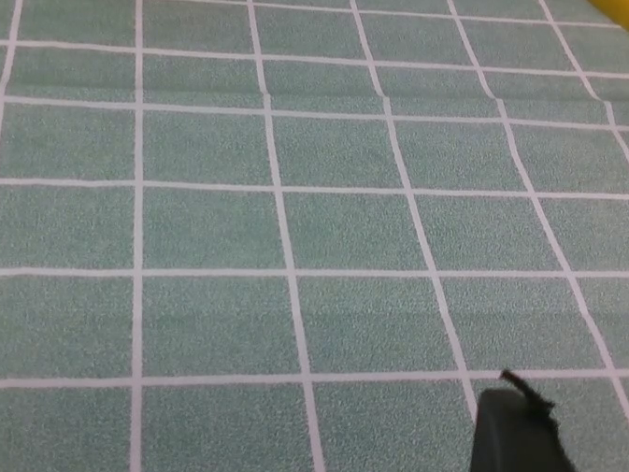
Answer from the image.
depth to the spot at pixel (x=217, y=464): 21.7 cm.
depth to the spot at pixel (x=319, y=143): 30.8 cm.
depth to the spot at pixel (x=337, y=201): 28.9 cm.
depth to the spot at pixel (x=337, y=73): 34.1 cm.
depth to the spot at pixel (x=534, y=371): 25.5 cm.
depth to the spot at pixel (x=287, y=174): 29.4 cm.
